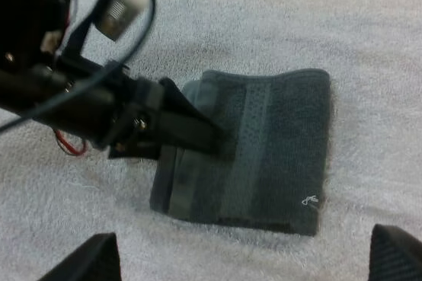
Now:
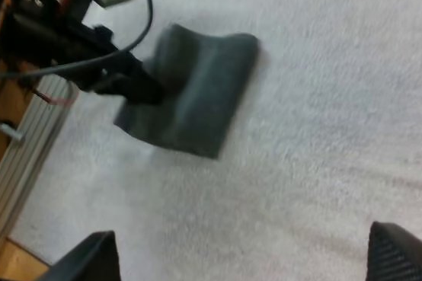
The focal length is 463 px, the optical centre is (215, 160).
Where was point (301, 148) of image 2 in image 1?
hidden
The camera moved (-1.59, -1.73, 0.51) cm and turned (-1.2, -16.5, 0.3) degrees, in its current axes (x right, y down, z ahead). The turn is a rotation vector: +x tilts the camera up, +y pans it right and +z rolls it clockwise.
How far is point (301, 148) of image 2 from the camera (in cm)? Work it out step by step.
In image 1: hidden, so can't triangulate
Depth ≈ 46.3 cm
